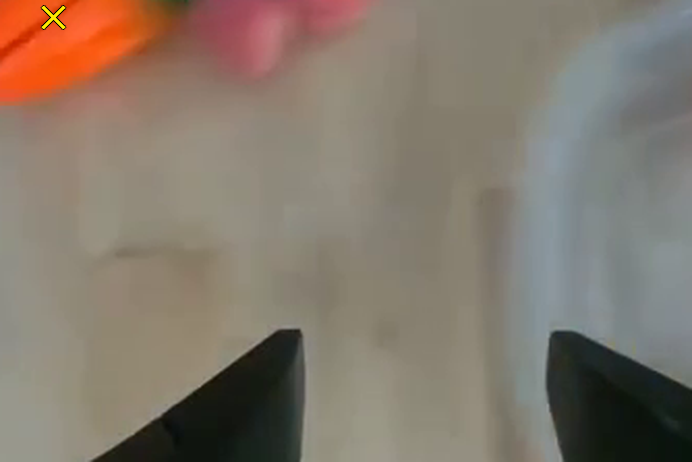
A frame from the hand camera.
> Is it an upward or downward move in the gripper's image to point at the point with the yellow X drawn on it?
Direction: up.
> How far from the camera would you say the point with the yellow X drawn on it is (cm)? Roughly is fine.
Depth: 19 cm.
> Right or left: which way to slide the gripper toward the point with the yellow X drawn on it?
Left, no doubt.
